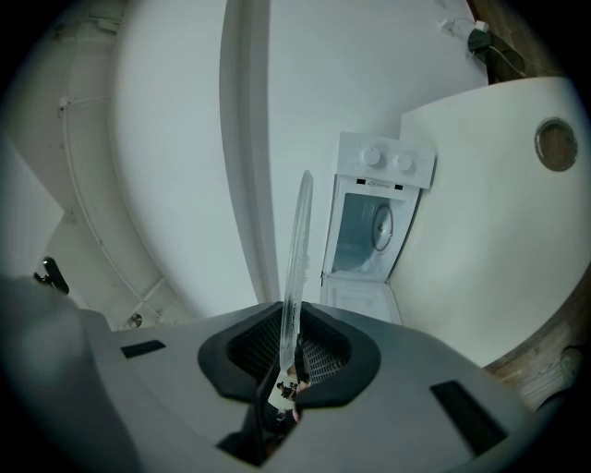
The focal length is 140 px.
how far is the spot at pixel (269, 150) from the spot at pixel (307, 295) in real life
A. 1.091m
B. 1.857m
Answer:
A.
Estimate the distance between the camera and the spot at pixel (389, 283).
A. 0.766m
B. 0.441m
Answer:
B.
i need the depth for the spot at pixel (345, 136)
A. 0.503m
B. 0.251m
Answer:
B.
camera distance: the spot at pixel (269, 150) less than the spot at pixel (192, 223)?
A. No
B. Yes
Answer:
B.
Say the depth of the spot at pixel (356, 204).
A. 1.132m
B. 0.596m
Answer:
B.
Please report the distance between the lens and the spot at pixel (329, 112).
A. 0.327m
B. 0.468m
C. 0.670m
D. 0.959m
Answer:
B.
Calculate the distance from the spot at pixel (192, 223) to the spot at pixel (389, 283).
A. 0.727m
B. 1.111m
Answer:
B.
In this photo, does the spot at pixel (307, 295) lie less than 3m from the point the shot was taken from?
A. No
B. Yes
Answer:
B.
